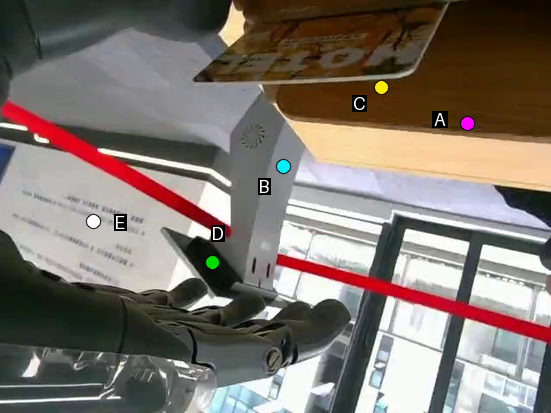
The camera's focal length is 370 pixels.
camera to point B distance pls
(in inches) 50.0 inches or so.
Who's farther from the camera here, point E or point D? I think point E.
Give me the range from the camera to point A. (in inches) Looks like 4.2 inches.
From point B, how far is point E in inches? About 108.8 inches.
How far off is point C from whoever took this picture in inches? Roughly 4.7 inches from the viewpoint.
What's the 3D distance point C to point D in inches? I'd say 41.2 inches.
